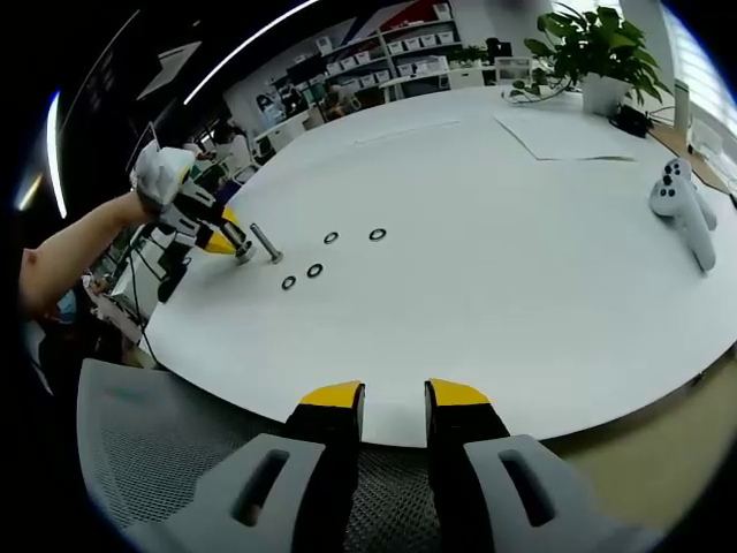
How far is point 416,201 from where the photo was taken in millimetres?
284

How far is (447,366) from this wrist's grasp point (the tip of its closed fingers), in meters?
0.04

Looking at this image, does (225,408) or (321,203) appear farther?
(321,203)

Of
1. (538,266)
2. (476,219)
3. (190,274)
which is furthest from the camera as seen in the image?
(190,274)

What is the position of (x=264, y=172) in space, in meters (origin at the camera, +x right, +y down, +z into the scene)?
(-0.423, -0.371, 0.739)

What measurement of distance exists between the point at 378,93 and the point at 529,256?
5545mm

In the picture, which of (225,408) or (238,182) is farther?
(238,182)

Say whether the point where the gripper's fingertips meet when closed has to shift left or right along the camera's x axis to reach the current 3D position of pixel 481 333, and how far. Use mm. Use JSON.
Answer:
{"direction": "right", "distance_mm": 57}

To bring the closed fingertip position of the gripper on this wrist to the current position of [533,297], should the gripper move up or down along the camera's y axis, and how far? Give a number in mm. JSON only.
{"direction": "up", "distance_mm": 39}

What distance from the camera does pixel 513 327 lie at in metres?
0.15

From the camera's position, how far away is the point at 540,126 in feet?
1.14

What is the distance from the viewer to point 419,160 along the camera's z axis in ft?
1.18

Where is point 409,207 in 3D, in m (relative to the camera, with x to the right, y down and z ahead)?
(0.032, -0.080, 0.278)

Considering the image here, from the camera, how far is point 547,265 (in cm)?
16.7

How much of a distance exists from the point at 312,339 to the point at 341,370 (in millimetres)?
44

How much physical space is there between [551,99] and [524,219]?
68.8 centimetres

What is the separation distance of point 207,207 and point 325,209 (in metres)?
0.19

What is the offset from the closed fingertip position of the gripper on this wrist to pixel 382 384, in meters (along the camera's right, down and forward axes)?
(-0.011, 0.019, 0.027)

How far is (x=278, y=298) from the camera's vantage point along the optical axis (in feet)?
0.82

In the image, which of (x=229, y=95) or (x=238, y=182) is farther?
(x=229, y=95)

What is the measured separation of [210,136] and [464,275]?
567.9 cm

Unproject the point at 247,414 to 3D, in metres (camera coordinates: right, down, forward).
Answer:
(-0.123, 0.125, 0.168)

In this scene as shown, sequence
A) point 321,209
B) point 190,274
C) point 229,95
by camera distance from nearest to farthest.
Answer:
1. point 321,209
2. point 190,274
3. point 229,95

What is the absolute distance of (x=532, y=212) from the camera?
210 millimetres

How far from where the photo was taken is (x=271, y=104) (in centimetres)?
375.8

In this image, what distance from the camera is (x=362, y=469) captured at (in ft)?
0.38

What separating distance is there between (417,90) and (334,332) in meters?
4.79
